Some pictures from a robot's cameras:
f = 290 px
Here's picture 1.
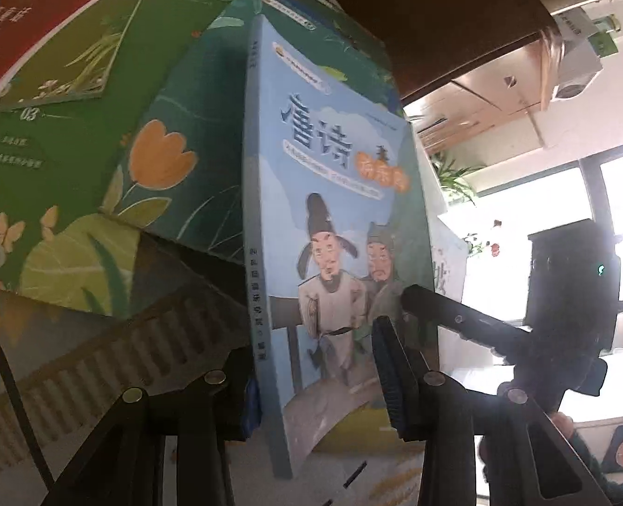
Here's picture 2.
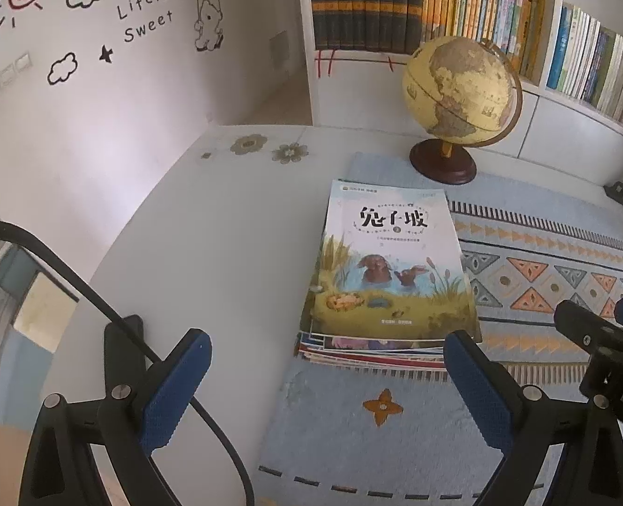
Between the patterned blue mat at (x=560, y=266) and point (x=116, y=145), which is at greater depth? Point (x=116, y=145)
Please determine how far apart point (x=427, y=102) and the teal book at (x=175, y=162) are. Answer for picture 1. 15.8 inches
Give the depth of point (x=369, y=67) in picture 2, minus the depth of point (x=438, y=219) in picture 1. 8.2 inches
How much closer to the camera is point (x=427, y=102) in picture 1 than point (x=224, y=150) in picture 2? 9.4 inches
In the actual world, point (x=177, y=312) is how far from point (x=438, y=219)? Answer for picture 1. 10.0 inches
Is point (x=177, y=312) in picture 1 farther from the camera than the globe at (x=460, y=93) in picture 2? Nope
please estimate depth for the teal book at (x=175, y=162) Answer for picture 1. 4.3 inches
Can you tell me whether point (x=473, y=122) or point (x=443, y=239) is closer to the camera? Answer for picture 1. Point (x=443, y=239)
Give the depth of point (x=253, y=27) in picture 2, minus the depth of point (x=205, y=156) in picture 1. 71.2 inches
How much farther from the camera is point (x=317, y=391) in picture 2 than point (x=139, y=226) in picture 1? 7.7 inches
